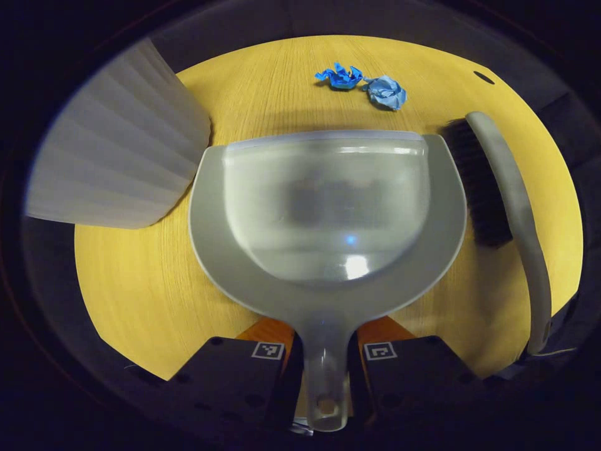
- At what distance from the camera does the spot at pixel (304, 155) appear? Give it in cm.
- approx. 15.3 centimeters
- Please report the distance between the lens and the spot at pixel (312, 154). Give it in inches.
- approx. 6.0 inches
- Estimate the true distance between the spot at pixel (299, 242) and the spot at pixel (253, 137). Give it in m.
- approx. 0.124 meters
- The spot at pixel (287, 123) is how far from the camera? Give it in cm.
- approx. 17.1 centimeters
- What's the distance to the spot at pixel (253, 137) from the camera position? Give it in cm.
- approx. 17.5 centimeters
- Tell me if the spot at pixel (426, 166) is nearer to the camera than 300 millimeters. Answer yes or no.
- yes
